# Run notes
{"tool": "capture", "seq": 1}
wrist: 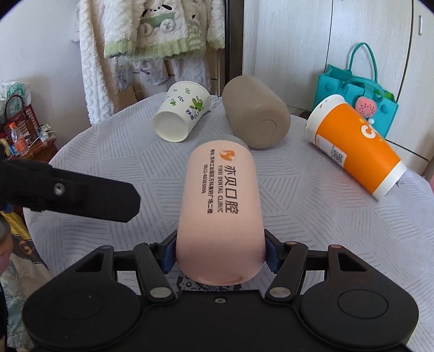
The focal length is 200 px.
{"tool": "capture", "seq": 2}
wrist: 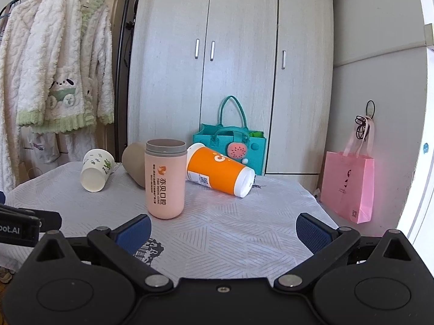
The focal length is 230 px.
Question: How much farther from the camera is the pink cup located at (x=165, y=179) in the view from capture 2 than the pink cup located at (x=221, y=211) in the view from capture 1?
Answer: 19.3 centimetres.

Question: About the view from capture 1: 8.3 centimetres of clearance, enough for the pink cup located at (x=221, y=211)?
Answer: Yes.

